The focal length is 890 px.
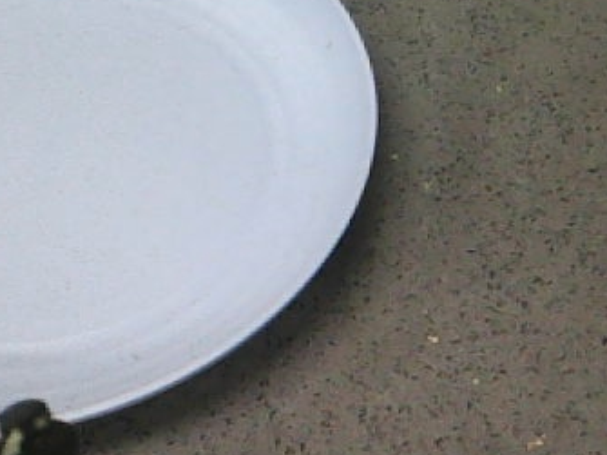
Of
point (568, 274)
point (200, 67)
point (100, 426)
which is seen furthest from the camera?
point (200, 67)

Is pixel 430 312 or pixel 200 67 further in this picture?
pixel 200 67

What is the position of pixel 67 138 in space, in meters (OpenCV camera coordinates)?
(-0.084, -0.032, 0.325)

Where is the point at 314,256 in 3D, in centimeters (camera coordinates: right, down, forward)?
(0.3, 0.9, 27.4)

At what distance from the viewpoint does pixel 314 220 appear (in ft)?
0.949

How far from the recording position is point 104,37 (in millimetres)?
351

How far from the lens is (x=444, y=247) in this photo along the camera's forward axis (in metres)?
0.299

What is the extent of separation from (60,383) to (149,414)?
0.089ft

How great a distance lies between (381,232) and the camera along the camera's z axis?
303 millimetres

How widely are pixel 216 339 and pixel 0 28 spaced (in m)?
0.170

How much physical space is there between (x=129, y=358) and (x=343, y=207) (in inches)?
3.15

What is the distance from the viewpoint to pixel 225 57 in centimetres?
34.4

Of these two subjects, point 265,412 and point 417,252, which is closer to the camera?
point 265,412

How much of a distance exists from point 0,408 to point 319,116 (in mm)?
140

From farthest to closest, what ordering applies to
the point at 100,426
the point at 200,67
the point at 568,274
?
the point at 200,67, the point at 568,274, the point at 100,426

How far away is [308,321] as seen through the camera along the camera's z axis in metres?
0.285

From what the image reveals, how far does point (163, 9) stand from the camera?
0.356 m

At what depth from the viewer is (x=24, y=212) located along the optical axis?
1.006ft

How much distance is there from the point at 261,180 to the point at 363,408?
9.0cm

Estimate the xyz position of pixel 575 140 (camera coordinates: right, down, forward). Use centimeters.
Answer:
(10.0, -3.2, 32.3)

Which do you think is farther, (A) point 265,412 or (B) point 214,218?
(B) point 214,218

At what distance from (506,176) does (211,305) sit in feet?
0.377

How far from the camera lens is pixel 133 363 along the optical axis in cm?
27.0
